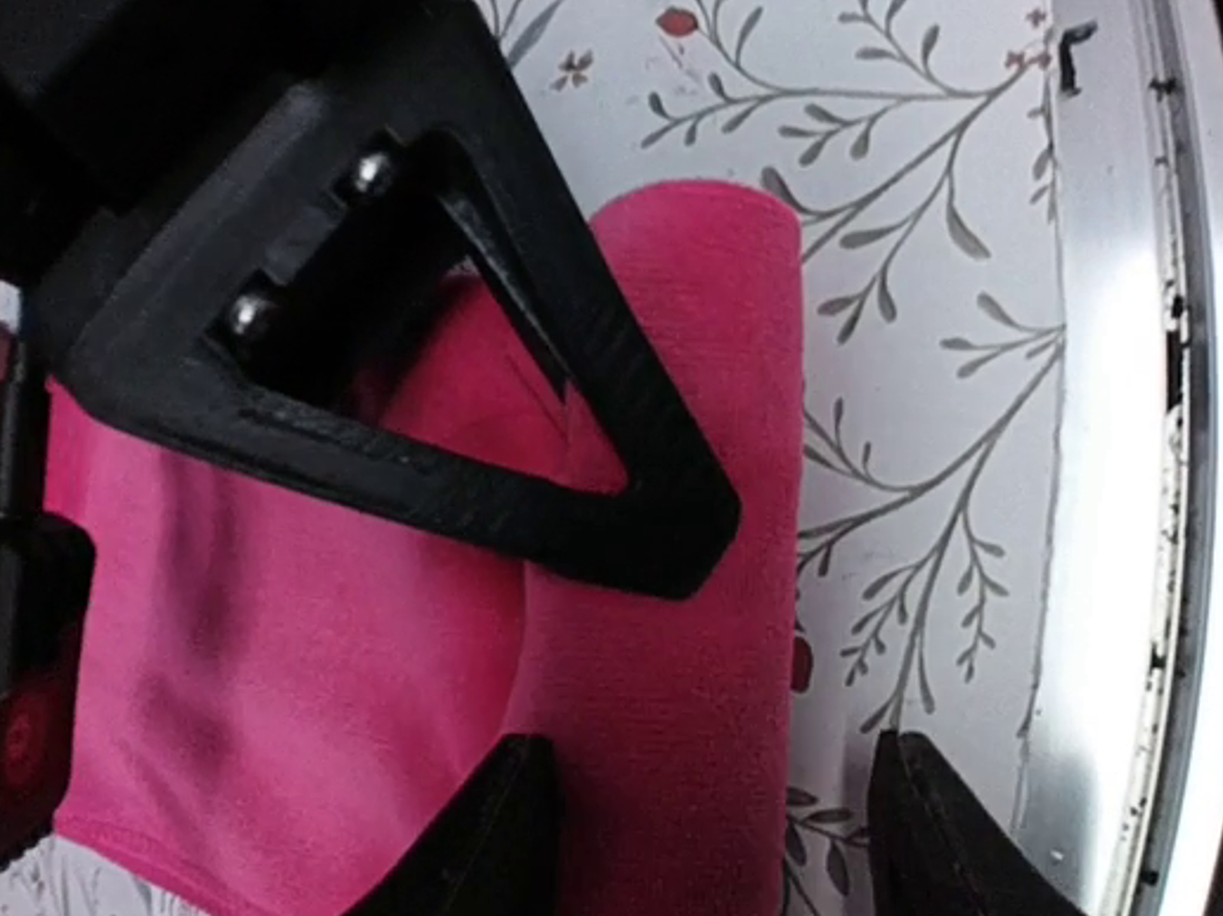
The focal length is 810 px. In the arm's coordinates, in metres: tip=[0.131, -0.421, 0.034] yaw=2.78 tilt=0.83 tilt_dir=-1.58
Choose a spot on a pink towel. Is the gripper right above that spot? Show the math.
Pink towel: pixel (306, 668)
Spot straight below the gripper: (714, 771)
Gap right in the image ≈ -0.085 m
Gap up in the image ≈ 0.007 m
Image right, in the arm's axes = (cos(yaw), sin(yaw)) = (cos(2.78), sin(2.78)) = (-0.935, 0.354)
Image up, in the arm's axes = (-sin(yaw), cos(yaw)) = (-0.354, -0.935)
Move = gap right × image right + gap up × image up = -0.085 × (-0.935, 0.354) + 0.007 × (-0.354, -0.935) = (0.077, -0.037) m
Target = tip + move = (0.131, -0.421) + (0.077, -0.037) = (0.208, -0.458) m
Length of the move = √(0.077² + (-0.037)²) = 0.085 m
Lined up (within 0.02 m)? 0.085 ≥ 0.02, so no
